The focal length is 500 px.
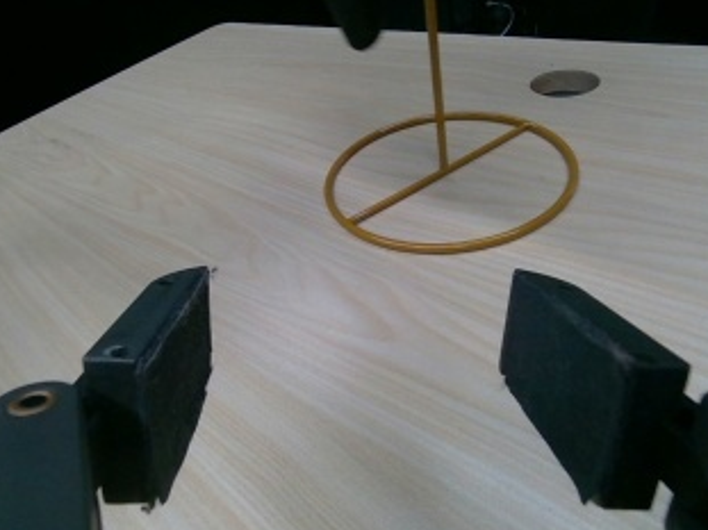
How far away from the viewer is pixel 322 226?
319mm

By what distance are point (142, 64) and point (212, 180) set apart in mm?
400

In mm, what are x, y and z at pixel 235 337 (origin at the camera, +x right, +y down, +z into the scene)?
(-63, 39, 259)

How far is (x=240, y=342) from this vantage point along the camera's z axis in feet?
0.84

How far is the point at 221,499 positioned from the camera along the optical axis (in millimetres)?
195

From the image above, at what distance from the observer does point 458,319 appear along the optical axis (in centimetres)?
24.5

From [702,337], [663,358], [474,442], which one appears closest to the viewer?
[663,358]

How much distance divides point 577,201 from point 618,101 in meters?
0.13

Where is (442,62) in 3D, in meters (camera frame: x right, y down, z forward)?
(0.083, -0.193, 0.478)

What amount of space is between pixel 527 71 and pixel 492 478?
0.36 metres

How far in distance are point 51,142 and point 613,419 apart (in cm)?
60.1

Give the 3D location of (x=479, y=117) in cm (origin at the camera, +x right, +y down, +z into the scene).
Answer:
(9.4, -11.3, 38.6)

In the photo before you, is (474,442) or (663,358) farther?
(474,442)

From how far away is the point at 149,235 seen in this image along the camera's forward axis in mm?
346

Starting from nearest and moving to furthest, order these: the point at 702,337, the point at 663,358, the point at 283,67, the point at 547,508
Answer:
1. the point at 663,358
2. the point at 547,508
3. the point at 702,337
4. the point at 283,67

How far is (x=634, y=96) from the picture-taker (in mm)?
374

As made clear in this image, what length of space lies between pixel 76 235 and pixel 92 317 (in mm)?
107

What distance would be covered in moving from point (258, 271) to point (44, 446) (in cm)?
24.5

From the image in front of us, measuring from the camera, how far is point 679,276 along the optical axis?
24.6cm

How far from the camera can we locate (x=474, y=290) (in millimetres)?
258

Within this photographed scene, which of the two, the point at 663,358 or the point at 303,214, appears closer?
the point at 663,358

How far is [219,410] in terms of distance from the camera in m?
0.23

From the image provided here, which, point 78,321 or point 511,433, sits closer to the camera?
point 511,433
